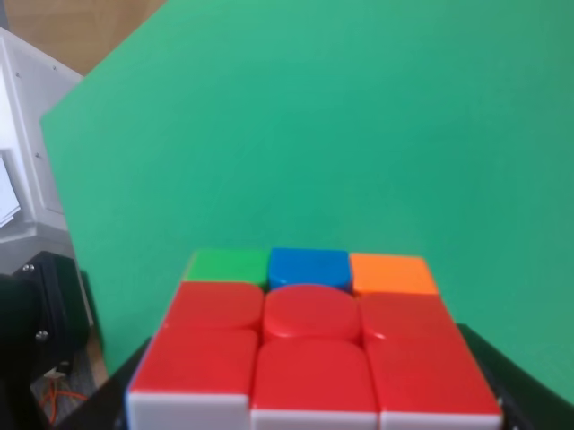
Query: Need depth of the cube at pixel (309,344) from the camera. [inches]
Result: Roughly 3.5 in
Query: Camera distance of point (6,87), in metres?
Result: Roughly 0.737 m
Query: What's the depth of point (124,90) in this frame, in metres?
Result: Roughly 0.579 m
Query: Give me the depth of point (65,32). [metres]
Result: Roughly 1.504 m
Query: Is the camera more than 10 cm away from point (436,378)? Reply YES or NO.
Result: NO
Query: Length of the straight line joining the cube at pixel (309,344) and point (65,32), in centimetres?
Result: Roughly 162.8 cm
